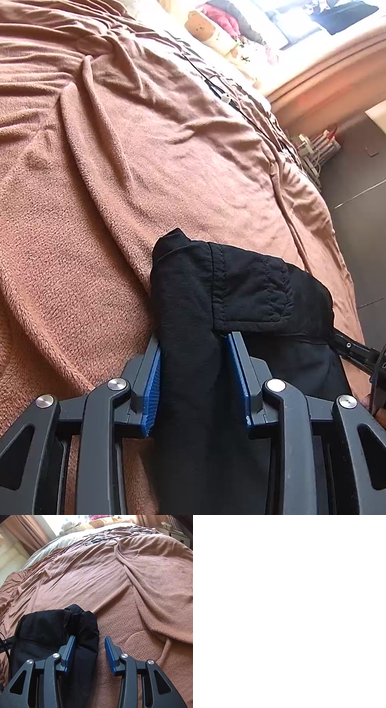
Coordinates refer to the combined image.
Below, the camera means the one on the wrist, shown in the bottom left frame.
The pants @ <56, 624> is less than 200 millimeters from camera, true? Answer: yes
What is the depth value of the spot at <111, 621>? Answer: 149 millimeters
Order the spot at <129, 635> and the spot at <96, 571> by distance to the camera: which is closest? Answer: the spot at <129, 635>
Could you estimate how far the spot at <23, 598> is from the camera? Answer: 384 millimeters
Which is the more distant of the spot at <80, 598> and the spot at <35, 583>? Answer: the spot at <35, 583>
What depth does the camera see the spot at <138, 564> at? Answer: 203 millimeters
